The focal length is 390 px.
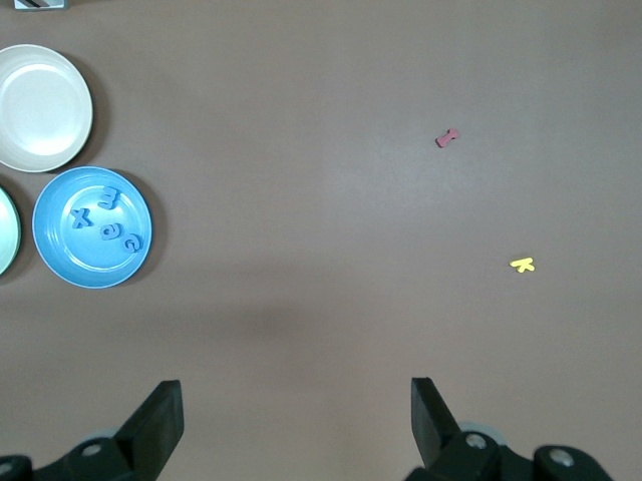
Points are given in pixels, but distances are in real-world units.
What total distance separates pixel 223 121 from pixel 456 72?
0.378 metres

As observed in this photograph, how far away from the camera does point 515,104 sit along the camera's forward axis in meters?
0.602

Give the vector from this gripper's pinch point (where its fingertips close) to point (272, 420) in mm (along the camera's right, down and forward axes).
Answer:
(-77, 248, 502)

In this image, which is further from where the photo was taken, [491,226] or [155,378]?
[155,378]

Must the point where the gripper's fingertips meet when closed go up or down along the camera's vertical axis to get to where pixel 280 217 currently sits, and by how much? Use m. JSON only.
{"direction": "up", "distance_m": 0.099}

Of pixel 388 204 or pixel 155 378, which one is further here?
pixel 155 378

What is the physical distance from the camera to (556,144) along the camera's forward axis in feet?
1.983

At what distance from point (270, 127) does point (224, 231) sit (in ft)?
0.610

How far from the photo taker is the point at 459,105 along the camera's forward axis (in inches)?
23.89

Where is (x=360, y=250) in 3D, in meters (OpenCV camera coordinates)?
(0.061, 0.013, 0.633)

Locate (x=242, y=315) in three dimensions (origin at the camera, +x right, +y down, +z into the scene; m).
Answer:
(-0.136, 0.123, 0.653)

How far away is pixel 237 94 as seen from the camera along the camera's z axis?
62.2cm

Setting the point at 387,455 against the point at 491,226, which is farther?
the point at 387,455

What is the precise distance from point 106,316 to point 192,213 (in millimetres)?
235

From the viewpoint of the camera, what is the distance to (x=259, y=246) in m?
0.641

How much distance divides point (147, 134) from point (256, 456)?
57.9 centimetres

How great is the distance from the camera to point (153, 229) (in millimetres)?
647

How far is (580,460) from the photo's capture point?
92 millimetres

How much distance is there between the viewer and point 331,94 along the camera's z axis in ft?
2.016

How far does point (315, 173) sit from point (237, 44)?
0.240 meters

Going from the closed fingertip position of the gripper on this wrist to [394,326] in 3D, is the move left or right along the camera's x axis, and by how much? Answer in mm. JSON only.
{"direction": "right", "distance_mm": 129}

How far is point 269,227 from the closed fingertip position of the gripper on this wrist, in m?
0.487

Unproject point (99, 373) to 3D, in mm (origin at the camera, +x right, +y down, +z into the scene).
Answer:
(-391, 230, 674)

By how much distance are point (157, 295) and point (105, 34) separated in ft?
1.425

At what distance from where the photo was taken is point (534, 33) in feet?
1.939
